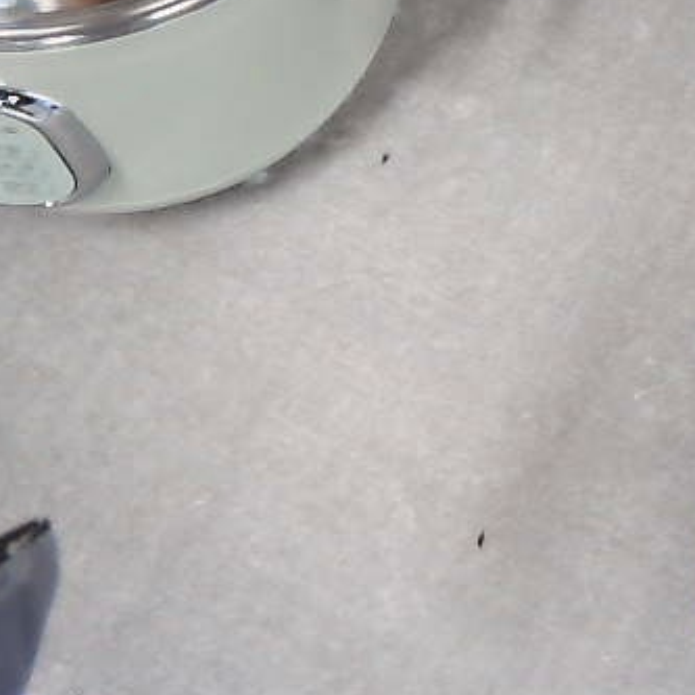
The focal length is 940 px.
Input: Would a 10 centimetres advance of the TCP along its approach vector fall short of the pot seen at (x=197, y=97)? Write 1 for yes and 0 for no.
Output: 1
Input: How far sideways must you move the gripper to be aligned with the pot in centimetres? Just the number. Use signs: + is left.
Output: 6.7
Input: up/down in my cam frame to face the pot
Output: up
